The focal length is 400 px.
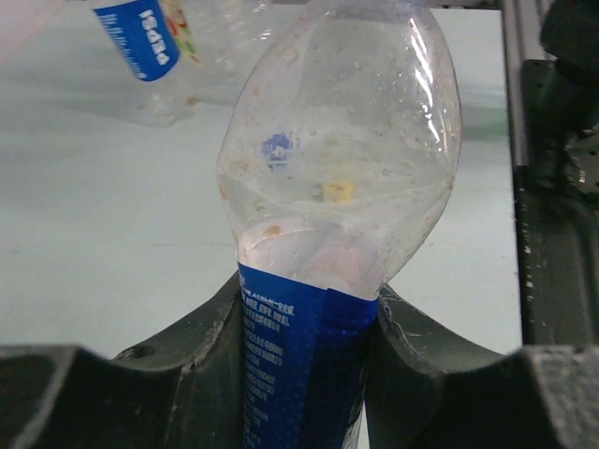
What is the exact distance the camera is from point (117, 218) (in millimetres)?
410

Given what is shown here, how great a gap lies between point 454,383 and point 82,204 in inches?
17.95

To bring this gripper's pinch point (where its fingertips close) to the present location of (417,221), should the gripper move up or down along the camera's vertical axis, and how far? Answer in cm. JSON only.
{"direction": "up", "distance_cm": 1.9}

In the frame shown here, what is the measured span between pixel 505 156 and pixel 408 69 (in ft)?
1.17

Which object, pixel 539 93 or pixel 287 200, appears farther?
pixel 539 93

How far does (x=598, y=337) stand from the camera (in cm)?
28.5

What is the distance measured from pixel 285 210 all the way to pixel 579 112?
386 mm

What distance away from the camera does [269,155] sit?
3.94 inches

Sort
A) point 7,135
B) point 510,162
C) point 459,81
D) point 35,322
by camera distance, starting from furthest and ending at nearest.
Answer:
point 7,135 > point 459,81 > point 510,162 > point 35,322

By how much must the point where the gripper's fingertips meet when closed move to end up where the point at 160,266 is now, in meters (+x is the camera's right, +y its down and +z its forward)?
(-0.130, 0.020, 0.222)

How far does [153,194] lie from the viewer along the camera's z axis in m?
0.42

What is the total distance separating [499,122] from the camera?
0.43 metres

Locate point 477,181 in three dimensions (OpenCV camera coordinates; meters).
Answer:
(0.174, -0.042, 0.384)

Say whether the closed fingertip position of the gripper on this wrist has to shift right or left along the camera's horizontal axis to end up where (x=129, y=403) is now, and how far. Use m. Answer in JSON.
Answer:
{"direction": "left", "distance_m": 0.024}

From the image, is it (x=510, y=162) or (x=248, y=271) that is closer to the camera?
(x=248, y=271)

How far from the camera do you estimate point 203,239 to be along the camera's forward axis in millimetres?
382

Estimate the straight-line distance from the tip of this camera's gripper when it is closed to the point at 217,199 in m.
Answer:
0.28

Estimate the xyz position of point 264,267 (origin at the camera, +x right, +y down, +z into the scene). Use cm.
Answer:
(-0.9, 1.0, 9.9)

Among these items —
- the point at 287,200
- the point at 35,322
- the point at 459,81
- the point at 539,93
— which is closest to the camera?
the point at 287,200

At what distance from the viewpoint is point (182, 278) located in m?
0.36

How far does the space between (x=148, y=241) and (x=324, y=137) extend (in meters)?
0.33

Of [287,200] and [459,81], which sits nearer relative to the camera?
[287,200]

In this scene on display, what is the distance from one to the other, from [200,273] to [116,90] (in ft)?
1.05

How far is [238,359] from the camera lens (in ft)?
0.32

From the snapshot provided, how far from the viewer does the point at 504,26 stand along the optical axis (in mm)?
525

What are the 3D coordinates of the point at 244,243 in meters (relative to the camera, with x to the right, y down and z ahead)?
(-0.014, 0.005, 0.103)

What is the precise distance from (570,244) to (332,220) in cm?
32.5
